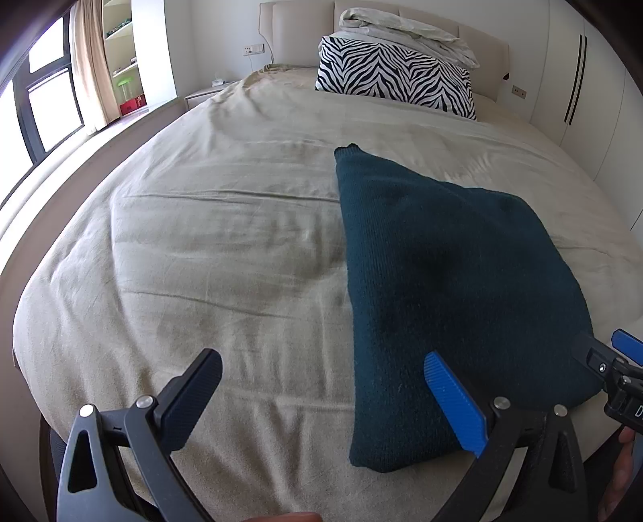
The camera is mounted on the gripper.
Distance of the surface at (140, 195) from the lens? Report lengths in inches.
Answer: roughly 10.4 in
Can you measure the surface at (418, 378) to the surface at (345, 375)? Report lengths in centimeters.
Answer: roughly 5.3 cm
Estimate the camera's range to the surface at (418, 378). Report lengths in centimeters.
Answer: roughly 10.5 cm
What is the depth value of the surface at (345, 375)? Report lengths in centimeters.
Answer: roughly 14.6 cm
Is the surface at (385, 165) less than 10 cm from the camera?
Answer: no
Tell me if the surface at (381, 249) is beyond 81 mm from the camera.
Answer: yes
